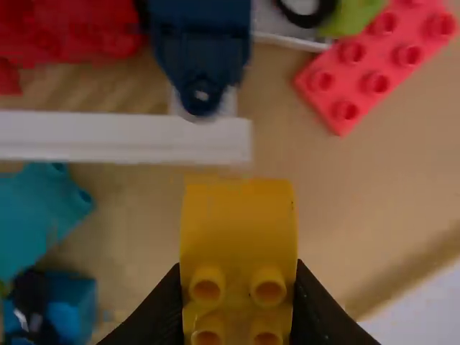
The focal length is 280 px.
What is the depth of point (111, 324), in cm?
14.8
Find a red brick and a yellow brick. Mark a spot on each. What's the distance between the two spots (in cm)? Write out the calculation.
Red brick: at (377, 68), depth ≈ 11.4 cm
Yellow brick: at (239, 223), depth ≈ 7.5 cm
Difference across the image ≈ 8.1 cm
Depth difference = 11.4 - 7.5 = 3.9 cm
Distance = sqrt(difference across the image^2 + depth difference^2) = sqrt(8.1^2 + 3.9^2) = 9.0 cm
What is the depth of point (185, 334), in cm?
7.8
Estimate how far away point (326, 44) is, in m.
0.111
